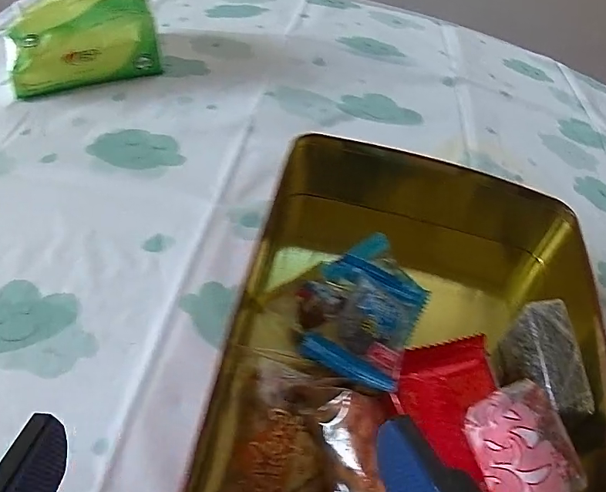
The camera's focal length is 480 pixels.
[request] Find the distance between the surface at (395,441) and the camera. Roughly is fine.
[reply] 4 in or so.
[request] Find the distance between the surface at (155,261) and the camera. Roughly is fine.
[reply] 10 in or so.
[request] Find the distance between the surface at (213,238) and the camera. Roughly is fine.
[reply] 11 in or so.
